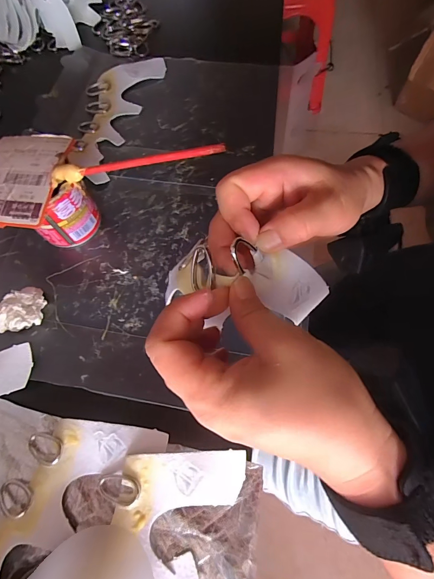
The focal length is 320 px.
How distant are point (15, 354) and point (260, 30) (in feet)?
2.246

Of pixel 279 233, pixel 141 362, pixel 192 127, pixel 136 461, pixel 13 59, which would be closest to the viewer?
pixel 279 233

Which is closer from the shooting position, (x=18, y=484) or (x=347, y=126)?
(x=18, y=484)

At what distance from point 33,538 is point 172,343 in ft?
0.683

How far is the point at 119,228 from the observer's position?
1.121 ft

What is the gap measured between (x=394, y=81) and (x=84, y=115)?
1639mm

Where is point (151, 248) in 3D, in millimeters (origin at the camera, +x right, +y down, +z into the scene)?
(-67, -43, 331)

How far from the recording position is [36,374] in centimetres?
28.1

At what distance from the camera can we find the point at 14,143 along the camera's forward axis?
29.9 cm

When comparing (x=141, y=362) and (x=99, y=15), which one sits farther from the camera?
(x=99, y=15)

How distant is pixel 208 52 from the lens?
64.4 centimetres

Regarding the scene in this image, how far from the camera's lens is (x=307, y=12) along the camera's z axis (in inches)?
43.17

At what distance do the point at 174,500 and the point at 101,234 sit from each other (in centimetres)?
25.2

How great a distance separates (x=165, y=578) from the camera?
0.761 feet

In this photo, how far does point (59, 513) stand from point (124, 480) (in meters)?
0.052

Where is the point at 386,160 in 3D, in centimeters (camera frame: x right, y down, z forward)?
(12.3, -9.4, 23.1)

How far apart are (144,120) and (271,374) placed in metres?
0.375

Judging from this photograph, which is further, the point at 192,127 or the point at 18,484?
the point at 192,127

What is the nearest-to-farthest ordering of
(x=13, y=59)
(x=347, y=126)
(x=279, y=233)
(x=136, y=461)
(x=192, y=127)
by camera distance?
(x=279, y=233), (x=136, y=461), (x=192, y=127), (x=13, y=59), (x=347, y=126)

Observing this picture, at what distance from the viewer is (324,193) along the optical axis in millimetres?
192

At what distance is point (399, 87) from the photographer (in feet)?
4.880

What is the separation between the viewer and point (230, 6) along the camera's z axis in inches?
21.84

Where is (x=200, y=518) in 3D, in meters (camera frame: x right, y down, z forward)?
(-0.012, 0.172, 0.249)
